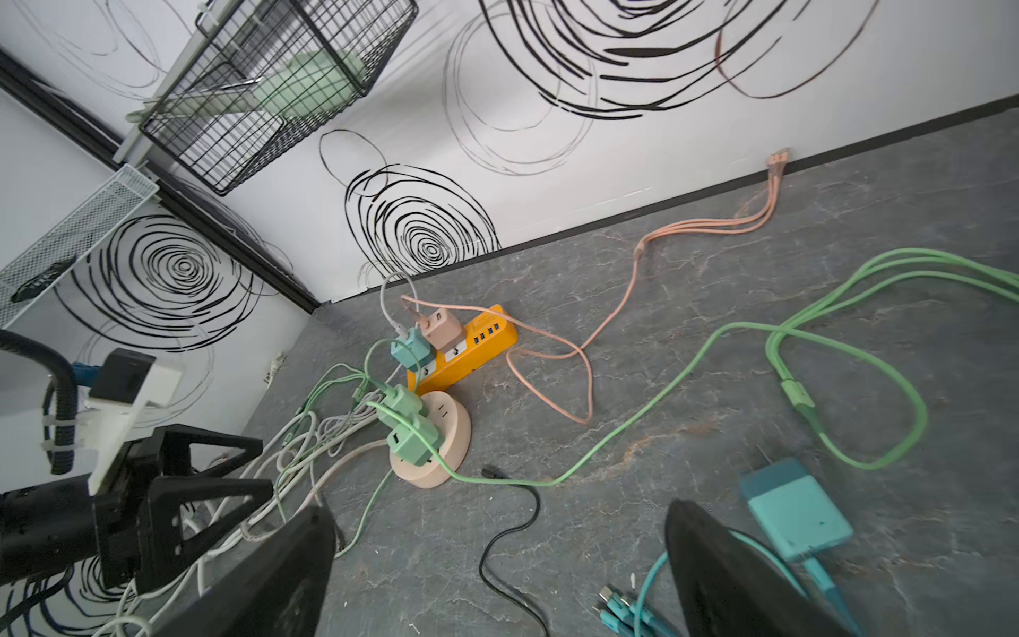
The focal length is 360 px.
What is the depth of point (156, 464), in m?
0.287
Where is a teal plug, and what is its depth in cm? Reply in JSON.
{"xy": [794, 515], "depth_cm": 22.0}
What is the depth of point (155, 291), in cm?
69.5
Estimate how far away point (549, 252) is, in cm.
53.0
